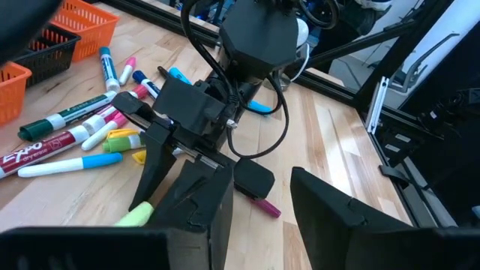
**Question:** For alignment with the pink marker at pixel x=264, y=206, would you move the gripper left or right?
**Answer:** Right.

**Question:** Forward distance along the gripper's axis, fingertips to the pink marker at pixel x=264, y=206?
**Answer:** Roughly 15.4 cm ahead of the tips.

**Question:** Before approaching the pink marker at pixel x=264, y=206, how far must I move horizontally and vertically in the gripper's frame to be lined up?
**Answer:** It's 1.7 cm right and 12.6 cm down.

